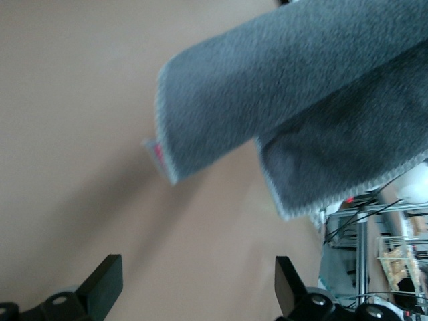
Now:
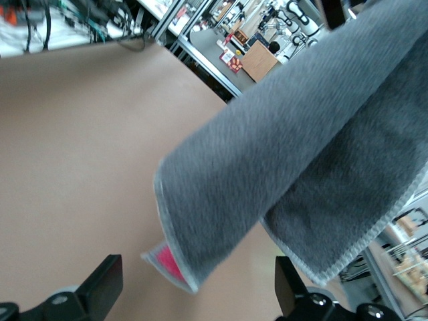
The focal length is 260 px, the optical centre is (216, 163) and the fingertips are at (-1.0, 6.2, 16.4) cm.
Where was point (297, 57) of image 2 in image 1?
out of view
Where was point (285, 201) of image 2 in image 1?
[285, 140]
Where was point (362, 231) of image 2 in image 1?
[342, 189]
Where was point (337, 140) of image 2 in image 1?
[357, 95]
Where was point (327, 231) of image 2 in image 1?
[311, 177]
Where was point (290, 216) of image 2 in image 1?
[284, 154]
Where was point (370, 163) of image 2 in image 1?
[377, 127]
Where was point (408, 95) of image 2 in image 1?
out of view
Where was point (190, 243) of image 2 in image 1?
[175, 136]
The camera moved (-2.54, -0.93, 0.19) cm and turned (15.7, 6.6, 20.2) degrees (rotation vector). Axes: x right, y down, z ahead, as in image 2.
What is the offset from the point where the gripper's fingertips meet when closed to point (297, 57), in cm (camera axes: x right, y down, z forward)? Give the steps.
In image 1: out of view, so can't triangulate
Depth ≈ 14.6 cm
Right of the camera = (x − centre x) × depth / focal length = (297 − 216) × 14.6 / 260 = 4.5 cm
Down from the camera = (y − centre y) × depth / focal length = (57 − 163) × 14.6 / 260 = -6.0 cm
From the fingertips = (right, down, depth) − fingertips = (4.5, -6.0, 14.6) − (-1.0, 6.2, 16.4) = (5.5, -12.2, -1.8) cm
Between the fingers? no
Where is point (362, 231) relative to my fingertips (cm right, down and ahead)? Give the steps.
In image 1: (342, 189)
Lens distortion: small
Without the rotation = (342, 189) rotated by (-15.7, -6.6, -20.2) degrees = (325, 219)
Disparity in x = 325 − 362 = -37 px
Pixels from centre = 325 − 216 = 109 px
Depth = (focal length × move right − pixels from centre × move ahead) / disparity = (260 × (-2.54) − 109 × 0.19) / (-37) = (-660.4 − 20.71) / (-37) = -681.11 / (-37) = 18.4 cm
Right of the camera ≈ 10.5 cm
Down from the camera ≈ 4.9 cm
From the fingertips = (right, down, depth) − fingertips = (10.5, 4.9, 18.4) − (-1.0, 6.2, 16.4) = (11.5, -1.3, 2.0) cm
Between the fingers? no
